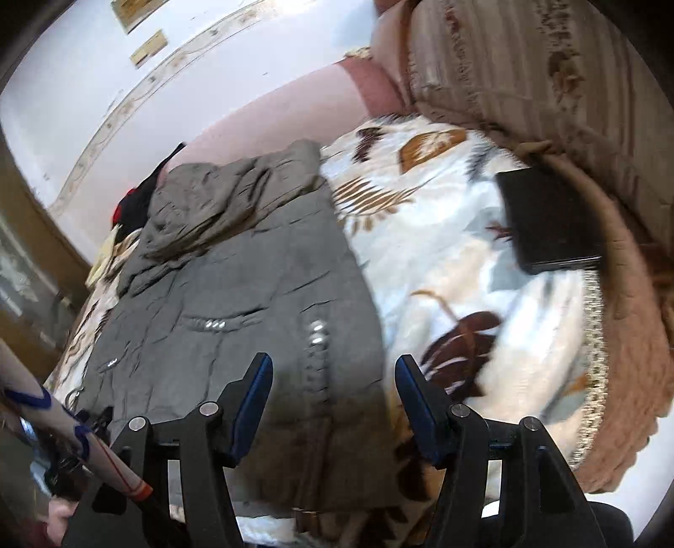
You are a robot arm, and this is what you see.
the point at (x=139, y=178) vs the point at (x=286, y=110) farther:
The point at (x=139, y=178)
extra depth of the point at (x=442, y=140) over the point at (x=503, y=324):
21.3 centimetres
the point at (x=273, y=438) observed depth:
13.0 centimetres
real distance the point at (x=286, y=110) to the point at (x=503, y=324):
69.6 centimetres
